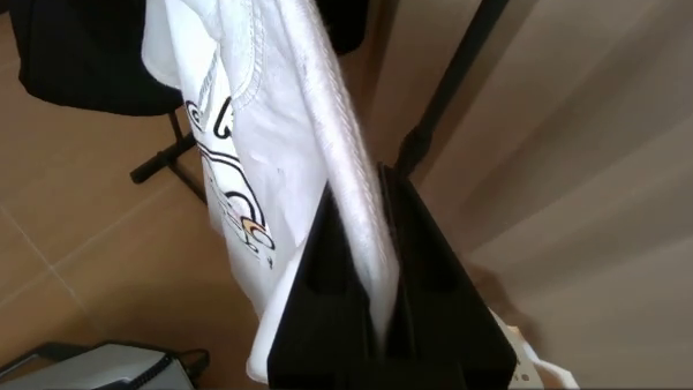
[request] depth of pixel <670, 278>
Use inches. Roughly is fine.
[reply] Somewhere near 26 in.
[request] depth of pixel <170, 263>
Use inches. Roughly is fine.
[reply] Somewhere near 44 in.
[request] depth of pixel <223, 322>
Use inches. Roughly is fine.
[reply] Somewhere near 42 in.
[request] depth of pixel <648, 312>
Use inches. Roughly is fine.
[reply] Somewhere near 29 in.
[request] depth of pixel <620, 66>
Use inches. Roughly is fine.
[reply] Somewhere near 21 in.
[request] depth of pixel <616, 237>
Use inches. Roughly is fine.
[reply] Somewhere near 27 in.
